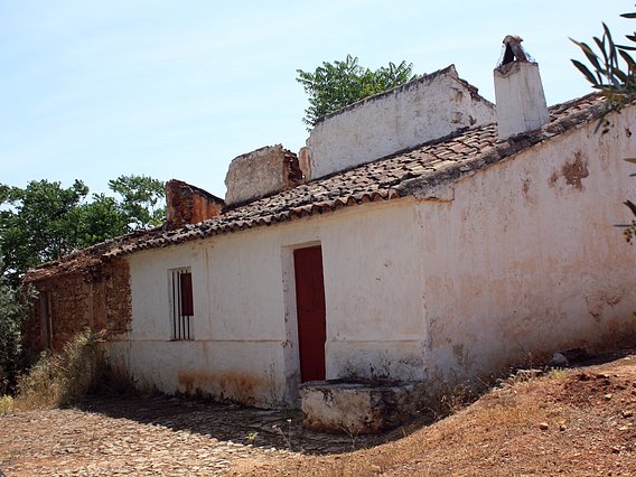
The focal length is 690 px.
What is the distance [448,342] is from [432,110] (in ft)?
18.6

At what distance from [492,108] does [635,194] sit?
142 inches

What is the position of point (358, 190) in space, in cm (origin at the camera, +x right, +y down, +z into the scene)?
(53, -62, 896)

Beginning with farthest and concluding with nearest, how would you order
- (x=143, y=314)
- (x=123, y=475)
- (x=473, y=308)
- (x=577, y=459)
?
(x=143, y=314)
(x=473, y=308)
(x=123, y=475)
(x=577, y=459)

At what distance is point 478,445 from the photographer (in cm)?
599

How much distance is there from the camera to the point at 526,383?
7417mm

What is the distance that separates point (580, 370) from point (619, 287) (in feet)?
9.91

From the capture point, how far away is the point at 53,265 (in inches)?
711

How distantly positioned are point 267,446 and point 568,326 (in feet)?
15.3

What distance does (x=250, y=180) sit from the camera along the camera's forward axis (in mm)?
15986

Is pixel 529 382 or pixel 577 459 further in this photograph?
pixel 529 382

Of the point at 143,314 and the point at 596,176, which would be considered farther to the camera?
the point at 143,314

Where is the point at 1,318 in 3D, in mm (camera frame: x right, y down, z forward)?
(-8008, 2026, 17209)

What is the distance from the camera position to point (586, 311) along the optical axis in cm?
998

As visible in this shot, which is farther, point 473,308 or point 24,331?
point 24,331

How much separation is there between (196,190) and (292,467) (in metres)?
11.2

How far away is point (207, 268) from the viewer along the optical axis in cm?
1205

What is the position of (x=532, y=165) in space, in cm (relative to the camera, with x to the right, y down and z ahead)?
(293, -100, 944)

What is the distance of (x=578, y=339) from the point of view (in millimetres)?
9823

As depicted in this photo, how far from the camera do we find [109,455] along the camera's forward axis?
822 centimetres

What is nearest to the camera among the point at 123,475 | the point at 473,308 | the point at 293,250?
the point at 123,475

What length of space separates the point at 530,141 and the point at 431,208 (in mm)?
1857

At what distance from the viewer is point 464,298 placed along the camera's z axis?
8.68 metres
